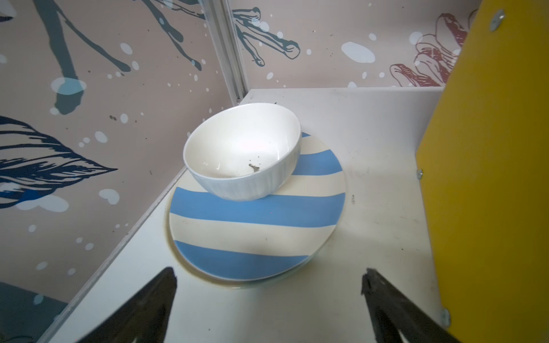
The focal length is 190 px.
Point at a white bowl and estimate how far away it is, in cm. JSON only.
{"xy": [248, 138], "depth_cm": 24.6}
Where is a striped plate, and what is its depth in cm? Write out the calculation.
Location: (246, 241)
Edges: (174, 241), (344, 186)
Size in the image = √((344 - 174)² + (241 - 186)²) = 179 px
True size ≈ 18.4 cm
Depth = focal length · true size / size in the image = 190 · 18.4 / 179 = 19.5 cm
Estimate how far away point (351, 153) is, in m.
0.260
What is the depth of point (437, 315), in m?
0.138
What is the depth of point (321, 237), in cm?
17.5
